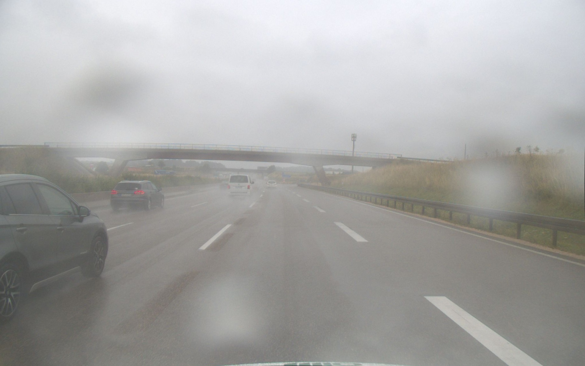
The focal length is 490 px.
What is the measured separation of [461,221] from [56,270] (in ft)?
53.7

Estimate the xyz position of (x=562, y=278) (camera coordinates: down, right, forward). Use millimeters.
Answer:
(1513, 4278, 7933)

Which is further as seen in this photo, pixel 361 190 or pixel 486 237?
pixel 361 190

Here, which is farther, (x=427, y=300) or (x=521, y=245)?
(x=521, y=245)

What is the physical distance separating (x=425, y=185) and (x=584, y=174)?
63.3 ft

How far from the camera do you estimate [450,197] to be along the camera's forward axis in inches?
1240

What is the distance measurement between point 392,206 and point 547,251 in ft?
64.4

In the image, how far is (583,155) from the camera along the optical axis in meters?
23.2

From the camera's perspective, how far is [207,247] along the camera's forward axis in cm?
1139

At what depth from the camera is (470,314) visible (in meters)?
5.67

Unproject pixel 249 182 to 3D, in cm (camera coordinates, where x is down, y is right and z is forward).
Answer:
(21, -376, 3907)

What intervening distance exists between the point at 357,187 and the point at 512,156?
124ft

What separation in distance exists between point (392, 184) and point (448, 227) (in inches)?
1314

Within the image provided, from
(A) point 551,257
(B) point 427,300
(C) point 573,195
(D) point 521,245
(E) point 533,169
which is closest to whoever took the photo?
(B) point 427,300

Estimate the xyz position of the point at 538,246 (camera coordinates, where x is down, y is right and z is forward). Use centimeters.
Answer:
(156, 594, 1214)

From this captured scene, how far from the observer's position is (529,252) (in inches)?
426

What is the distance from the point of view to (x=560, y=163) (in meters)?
24.4

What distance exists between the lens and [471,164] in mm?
36531

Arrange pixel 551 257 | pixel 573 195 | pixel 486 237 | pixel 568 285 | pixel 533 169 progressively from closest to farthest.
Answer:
pixel 568 285
pixel 551 257
pixel 486 237
pixel 573 195
pixel 533 169

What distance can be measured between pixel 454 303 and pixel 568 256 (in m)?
5.68

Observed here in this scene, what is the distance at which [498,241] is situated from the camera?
1321cm

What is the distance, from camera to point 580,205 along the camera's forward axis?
60.4 ft

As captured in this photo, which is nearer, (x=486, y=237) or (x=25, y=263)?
(x=25, y=263)
